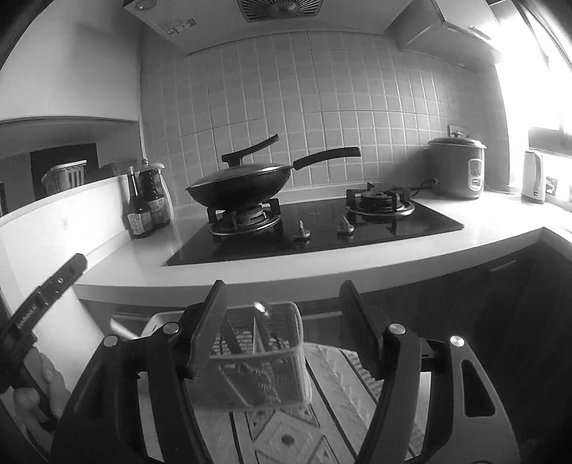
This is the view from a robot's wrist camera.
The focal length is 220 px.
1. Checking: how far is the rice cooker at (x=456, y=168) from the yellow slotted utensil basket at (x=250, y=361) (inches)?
35.8
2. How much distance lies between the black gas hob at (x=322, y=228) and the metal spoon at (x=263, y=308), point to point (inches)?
13.1
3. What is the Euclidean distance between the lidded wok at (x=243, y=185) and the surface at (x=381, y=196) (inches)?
15.4
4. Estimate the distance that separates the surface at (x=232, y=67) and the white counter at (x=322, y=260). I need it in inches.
34.2
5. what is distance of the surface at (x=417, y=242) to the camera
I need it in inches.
15.8
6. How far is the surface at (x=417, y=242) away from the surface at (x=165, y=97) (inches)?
43.1
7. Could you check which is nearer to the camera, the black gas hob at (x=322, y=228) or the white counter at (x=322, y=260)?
white counter
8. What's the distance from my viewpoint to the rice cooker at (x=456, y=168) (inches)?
25.0
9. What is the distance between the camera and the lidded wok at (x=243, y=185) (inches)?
20.1
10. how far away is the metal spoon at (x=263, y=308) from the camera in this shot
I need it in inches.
9.6
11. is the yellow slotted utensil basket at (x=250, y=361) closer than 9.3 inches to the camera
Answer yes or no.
Yes
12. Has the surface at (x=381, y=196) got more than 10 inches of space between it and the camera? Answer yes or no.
Yes
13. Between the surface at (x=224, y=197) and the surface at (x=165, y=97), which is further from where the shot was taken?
surface at (x=165, y=97)
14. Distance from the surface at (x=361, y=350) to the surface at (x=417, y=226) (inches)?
19.7
